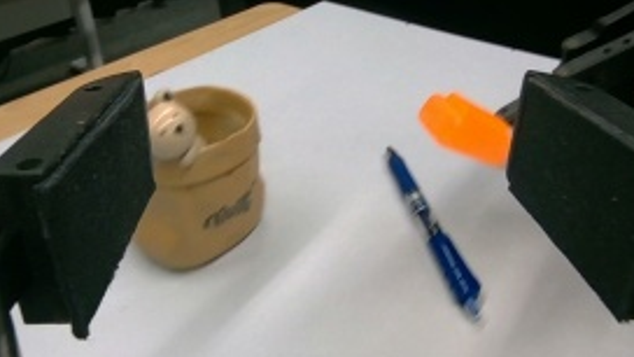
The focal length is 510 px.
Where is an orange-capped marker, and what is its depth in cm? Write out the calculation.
Pixel: (465, 127)
Endpoints: (455, 151), (479, 106)
Apparent size = sqrt((479 - 455)**2 + (151 - 106)**2) = 51 px
True size ~ 2.2 cm
Distance from the camera = focal length * true size / apparent size = 510 * 2.2 / 51 = 22.0 cm
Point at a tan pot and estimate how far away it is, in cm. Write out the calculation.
Pixel: (201, 215)
Endpoints: (187, 266), (230, 92)
Apparent size = sqrt((230 - 187)**2 + (266 - 92)**2) = 179 px
True size ~ 10.4 cm
Distance from the camera = focal length * true size / apparent size = 510 * 10.4 / 179 = 29.6 cm
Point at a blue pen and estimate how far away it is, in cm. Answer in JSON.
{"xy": [465, 285], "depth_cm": 26.6}
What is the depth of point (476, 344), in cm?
24.7
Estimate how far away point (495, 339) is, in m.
0.248
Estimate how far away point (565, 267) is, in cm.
28.5
